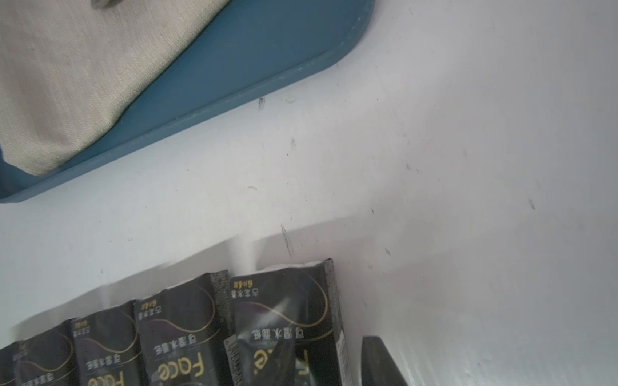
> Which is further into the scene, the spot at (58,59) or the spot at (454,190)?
spot at (58,59)
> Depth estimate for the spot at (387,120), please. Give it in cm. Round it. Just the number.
12
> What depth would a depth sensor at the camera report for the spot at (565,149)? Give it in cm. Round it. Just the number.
10
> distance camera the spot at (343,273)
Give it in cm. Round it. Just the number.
12
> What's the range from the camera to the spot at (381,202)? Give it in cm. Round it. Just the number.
12
